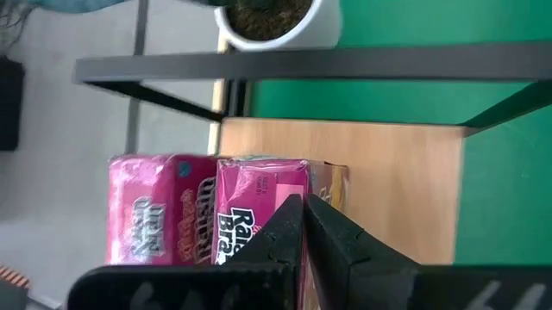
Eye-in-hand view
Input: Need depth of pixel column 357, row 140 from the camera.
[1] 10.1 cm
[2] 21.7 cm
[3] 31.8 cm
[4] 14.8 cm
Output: [2] 21.7 cm
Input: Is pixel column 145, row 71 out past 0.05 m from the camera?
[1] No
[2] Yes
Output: [2] Yes
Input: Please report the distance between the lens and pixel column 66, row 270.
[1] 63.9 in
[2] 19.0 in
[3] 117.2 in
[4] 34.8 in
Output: [1] 63.9 in
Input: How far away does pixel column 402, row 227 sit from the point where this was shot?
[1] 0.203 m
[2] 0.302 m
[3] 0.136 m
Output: [1] 0.203 m
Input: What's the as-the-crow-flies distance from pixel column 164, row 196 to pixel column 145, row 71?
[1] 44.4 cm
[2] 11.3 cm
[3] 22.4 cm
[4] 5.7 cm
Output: [4] 5.7 cm
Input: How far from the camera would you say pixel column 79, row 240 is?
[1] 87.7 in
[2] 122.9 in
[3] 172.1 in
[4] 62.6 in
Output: [4] 62.6 in
